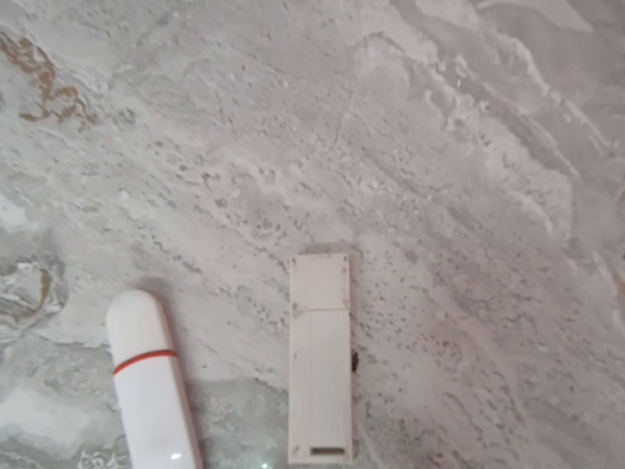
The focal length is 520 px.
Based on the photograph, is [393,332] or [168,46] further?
[168,46]

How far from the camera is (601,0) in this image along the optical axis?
0.177 m

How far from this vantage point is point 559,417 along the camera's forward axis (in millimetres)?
143

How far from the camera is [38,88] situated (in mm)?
191

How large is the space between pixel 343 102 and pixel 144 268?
0.269 feet

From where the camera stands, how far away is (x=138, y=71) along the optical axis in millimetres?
188

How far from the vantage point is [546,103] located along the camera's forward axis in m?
0.169

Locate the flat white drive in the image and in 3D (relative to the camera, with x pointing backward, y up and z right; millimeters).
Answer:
(319, 357), at (-147, -33, 2)

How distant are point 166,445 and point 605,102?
0.545ft

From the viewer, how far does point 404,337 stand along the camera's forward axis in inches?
6.04

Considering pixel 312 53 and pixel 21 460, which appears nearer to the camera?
pixel 21 460

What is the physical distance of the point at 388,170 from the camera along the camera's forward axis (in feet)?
0.553

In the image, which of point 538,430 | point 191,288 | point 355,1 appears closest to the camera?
point 538,430

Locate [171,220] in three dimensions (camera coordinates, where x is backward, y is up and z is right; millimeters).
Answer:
(-172, 4, -45)

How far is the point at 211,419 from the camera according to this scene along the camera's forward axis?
15.3 centimetres

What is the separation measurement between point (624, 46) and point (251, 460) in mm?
170

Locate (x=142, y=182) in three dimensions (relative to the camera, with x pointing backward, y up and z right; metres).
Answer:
(-0.176, 0.015, -0.055)

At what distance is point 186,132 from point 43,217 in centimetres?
5.3
